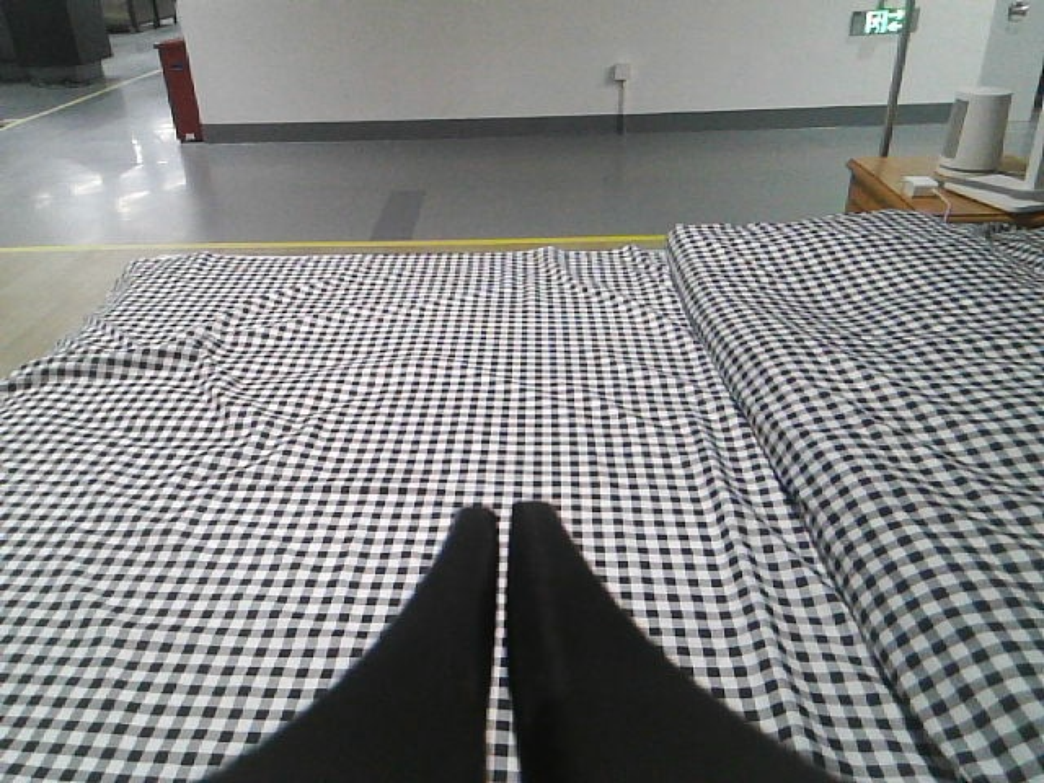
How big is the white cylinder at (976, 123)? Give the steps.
Physical span: about 18.6 cm
Edge pixels: (968, 173), (982, 87)
Span in the image = sqrt((982 - 968)^2 + (173 - 87)^2) = 87 px
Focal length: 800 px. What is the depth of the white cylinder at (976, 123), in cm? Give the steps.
Distance = focal length * physical span / span in the image = 800 * 18.6 / 87 = 171.0 cm
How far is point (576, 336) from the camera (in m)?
1.20
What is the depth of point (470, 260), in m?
1.51
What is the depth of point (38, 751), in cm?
58.8
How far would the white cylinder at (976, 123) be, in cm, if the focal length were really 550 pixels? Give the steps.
Distance = focal length * physical span / span in the image = 550 * 18.6 / 87 = 117.6 cm
